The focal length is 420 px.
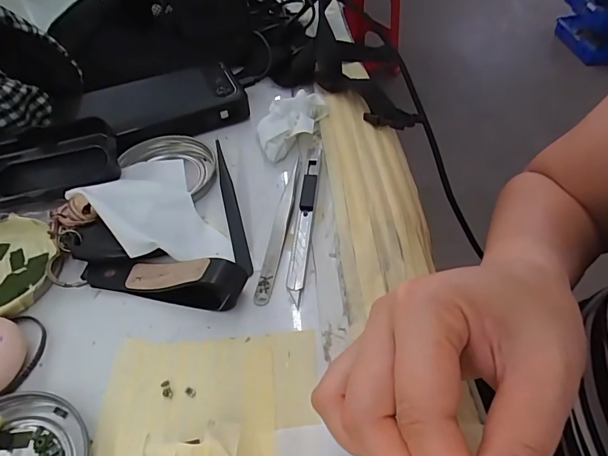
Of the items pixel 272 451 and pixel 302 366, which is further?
pixel 302 366

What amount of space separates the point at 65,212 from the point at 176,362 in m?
0.13

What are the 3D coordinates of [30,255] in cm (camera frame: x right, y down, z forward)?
(-18.5, 1.9, 28.0)

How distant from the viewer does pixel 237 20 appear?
43.5cm

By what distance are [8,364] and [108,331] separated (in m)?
0.05

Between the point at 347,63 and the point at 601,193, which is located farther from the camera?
the point at 347,63

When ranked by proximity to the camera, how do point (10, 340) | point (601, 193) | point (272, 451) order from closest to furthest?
point (272, 451)
point (10, 340)
point (601, 193)

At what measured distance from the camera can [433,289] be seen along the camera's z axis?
15.1 centimetres

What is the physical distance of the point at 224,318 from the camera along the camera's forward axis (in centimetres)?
24.5

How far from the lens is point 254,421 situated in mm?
207

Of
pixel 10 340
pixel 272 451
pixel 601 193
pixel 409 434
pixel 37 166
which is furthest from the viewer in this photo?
pixel 37 166

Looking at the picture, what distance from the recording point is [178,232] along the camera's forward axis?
10.90 inches

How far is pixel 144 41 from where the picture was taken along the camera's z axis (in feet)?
1.40

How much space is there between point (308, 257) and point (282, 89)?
0.21 m

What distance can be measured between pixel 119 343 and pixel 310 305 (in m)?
0.11

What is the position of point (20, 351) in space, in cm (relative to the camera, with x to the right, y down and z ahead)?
(-15.2, 6.6, 22.2)

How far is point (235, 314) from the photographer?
246 millimetres

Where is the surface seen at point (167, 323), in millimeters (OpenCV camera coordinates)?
(-80, 56, 244)

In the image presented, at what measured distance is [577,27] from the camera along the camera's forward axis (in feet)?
6.20

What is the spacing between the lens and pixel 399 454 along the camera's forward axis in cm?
13.7

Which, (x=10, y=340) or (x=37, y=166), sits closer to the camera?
(x=10, y=340)

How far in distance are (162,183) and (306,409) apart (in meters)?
0.19

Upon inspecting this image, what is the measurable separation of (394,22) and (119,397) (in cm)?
206.8
